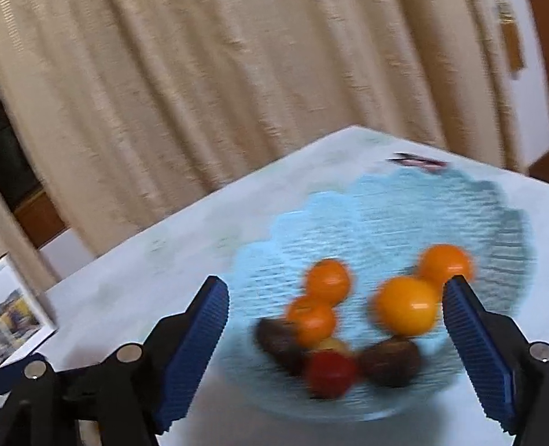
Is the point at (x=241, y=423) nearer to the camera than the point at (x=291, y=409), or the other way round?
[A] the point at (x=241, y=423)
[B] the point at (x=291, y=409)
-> B
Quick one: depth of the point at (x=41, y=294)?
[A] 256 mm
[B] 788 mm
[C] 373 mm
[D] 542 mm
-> D
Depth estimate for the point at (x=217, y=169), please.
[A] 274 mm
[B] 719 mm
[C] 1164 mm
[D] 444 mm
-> B
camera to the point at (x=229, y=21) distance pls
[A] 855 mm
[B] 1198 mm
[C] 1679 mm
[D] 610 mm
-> D
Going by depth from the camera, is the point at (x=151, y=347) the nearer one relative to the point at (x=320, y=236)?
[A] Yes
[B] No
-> A
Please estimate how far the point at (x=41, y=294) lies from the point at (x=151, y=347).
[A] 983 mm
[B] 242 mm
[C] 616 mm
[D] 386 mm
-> C
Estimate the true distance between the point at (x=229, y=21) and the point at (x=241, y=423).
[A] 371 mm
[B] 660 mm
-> B
